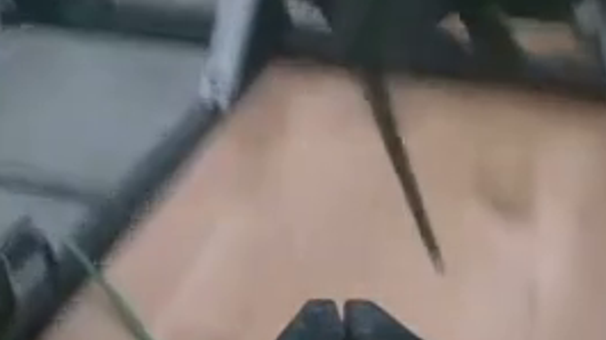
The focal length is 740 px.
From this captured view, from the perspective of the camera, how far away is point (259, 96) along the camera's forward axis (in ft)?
1.985

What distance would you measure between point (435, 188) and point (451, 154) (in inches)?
2.05

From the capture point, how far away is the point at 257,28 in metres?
0.635

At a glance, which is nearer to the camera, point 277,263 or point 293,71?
point 277,263

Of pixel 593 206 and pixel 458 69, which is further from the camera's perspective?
pixel 458 69

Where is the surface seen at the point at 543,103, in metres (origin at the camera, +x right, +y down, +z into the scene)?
(0.194, -0.053, 0.614)

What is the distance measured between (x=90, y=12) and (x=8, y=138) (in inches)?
63.00

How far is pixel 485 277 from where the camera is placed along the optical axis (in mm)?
409

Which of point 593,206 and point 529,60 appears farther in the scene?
point 529,60

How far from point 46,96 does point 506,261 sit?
2252 mm

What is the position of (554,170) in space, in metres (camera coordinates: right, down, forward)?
(0.173, 0.000, 0.519)

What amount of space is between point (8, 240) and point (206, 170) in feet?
0.594

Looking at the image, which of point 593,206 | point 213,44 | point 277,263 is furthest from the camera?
point 213,44

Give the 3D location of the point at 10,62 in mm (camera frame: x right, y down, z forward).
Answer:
(-1066, -390, 2689)

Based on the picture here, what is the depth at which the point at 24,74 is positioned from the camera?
2.588 metres

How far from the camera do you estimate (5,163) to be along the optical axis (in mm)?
2042

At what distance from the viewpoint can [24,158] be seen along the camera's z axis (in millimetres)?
2059

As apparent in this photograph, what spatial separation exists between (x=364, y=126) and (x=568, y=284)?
20.9cm

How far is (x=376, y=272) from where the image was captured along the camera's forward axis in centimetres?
40.8

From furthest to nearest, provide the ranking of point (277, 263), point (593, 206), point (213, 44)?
point (213, 44) → point (593, 206) → point (277, 263)

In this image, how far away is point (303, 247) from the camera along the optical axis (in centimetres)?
42.7

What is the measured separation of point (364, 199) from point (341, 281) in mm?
88

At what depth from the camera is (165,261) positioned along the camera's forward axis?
409 millimetres
